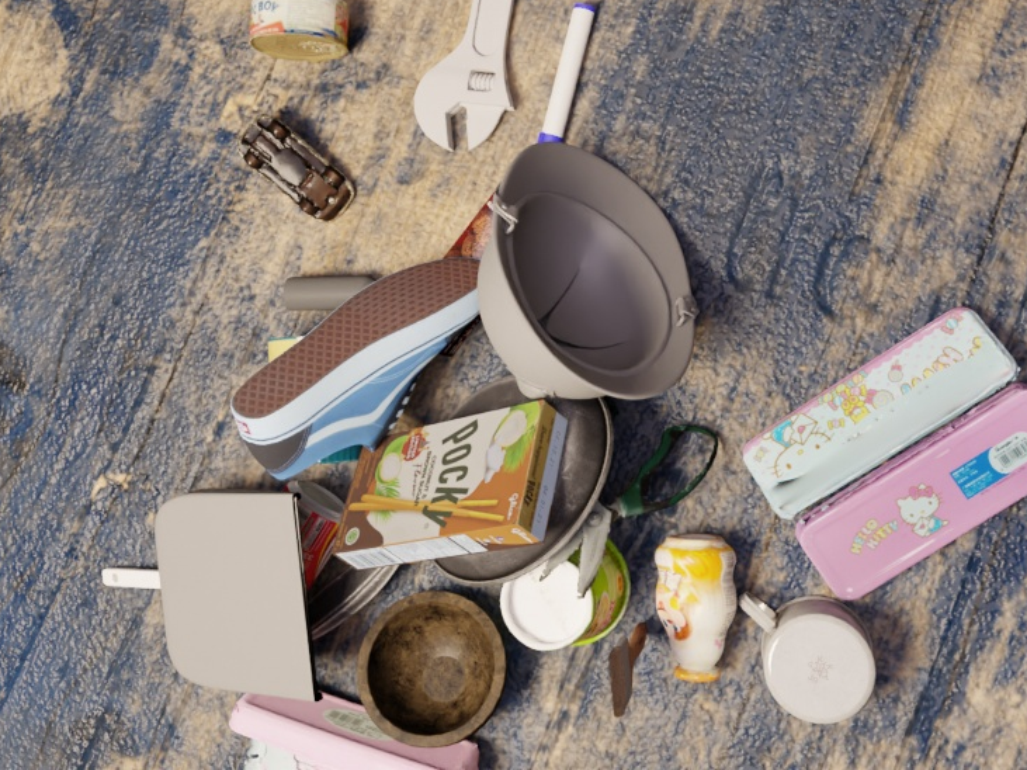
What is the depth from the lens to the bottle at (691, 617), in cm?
100.2
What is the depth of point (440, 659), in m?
1.017
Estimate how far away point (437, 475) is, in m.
0.962
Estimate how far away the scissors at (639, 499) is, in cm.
99.1
